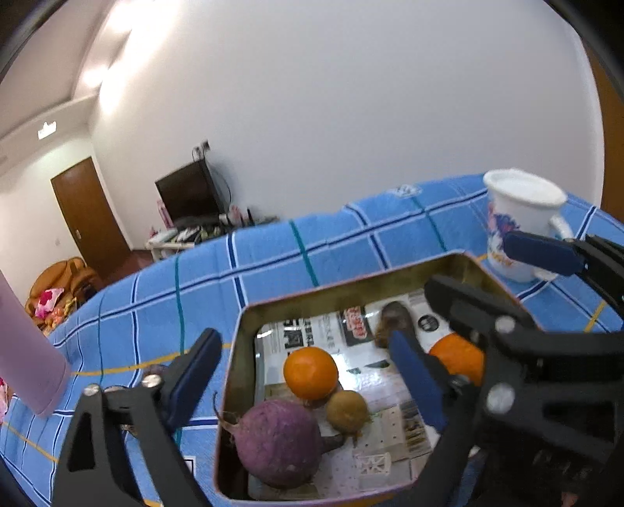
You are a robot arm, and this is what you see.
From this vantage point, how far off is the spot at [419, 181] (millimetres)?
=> 1017 millimetres.
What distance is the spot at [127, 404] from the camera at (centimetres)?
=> 5.7 centimetres.
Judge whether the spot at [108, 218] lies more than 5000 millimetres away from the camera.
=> No.
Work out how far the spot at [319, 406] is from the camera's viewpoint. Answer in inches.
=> 5.6 inches.
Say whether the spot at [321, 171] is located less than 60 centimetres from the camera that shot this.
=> No.
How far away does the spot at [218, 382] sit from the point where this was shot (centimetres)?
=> 18.2 centimetres.
